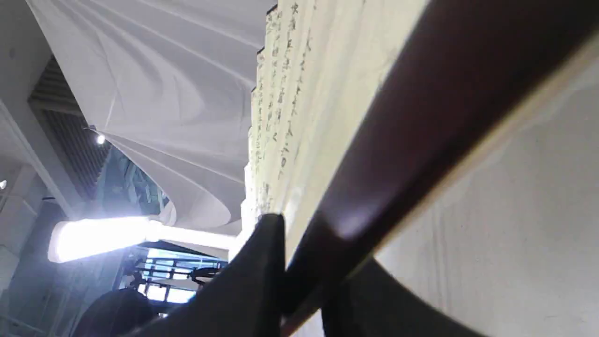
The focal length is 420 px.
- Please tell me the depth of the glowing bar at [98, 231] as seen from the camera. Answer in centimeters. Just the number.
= 48.1
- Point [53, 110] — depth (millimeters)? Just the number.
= 3548
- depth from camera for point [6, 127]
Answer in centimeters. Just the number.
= 350.9
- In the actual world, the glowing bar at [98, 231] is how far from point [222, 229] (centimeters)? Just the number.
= 247.1
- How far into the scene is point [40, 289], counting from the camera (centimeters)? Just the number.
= 442.6
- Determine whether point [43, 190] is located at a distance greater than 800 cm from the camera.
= no
